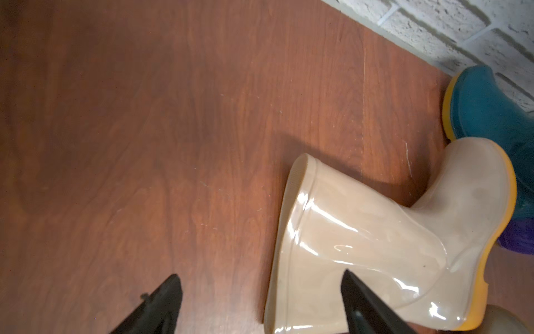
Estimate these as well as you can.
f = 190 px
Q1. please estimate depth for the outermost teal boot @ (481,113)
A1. Roughly 301 mm.

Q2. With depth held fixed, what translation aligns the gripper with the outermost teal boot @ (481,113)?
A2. Needs 353 mm right and 32 mm up to point at the outermost teal boot @ (481,113).

